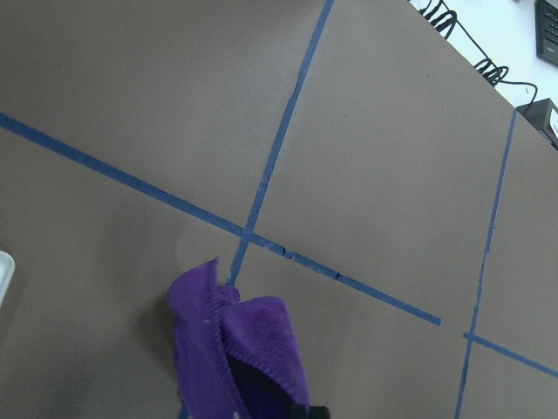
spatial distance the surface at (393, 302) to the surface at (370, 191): 14.6cm.
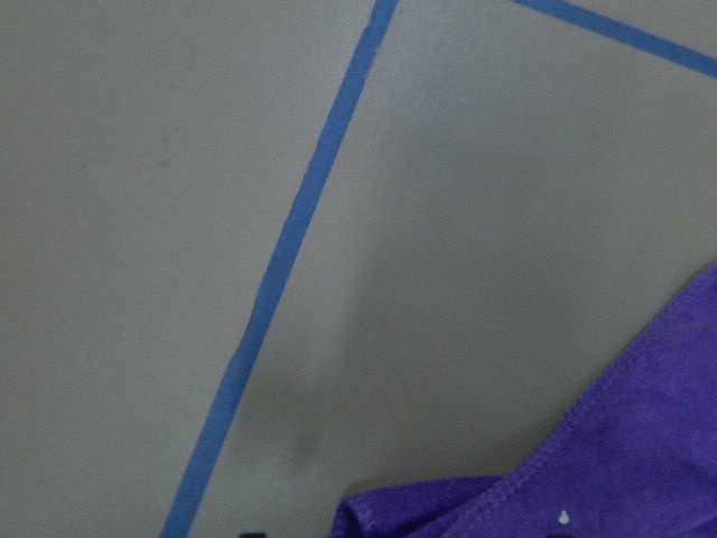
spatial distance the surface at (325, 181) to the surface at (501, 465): 14.2cm.
